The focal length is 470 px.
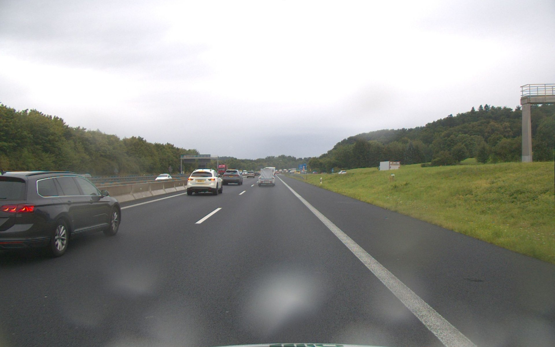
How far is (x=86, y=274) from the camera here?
690cm

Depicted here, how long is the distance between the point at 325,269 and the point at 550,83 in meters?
43.4

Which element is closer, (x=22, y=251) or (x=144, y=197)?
(x=22, y=251)

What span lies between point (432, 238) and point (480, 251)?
5.81 ft

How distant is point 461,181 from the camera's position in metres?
27.6

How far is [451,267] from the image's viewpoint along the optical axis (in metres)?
7.62

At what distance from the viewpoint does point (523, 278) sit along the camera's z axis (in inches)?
268

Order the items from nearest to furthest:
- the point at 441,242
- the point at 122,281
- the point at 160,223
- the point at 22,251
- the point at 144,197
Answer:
the point at 122,281, the point at 22,251, the point at 441,242, the point at 160,223, the point at 144,197

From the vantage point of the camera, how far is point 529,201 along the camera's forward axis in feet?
54.8

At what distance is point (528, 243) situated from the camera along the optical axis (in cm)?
983

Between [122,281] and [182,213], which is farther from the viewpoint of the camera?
[182,213]

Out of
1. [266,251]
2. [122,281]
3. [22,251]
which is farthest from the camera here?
[266,251]

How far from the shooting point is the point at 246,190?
37.6m

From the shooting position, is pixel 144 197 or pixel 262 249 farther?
pixel 144 197

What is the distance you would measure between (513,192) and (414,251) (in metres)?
12.0

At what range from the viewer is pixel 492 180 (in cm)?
2380

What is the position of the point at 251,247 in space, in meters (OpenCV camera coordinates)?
(-0.61, 1.47, 9.36)

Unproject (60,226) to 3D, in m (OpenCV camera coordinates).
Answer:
(-3.90, 0.94, 8.22)

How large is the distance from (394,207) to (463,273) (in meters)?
13.2

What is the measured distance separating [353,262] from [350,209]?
1113 cm

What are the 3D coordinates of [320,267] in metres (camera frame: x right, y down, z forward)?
(0.62, 1.48, 7.48)

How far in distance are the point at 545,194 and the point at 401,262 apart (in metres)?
11.1

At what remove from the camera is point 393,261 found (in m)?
8.10
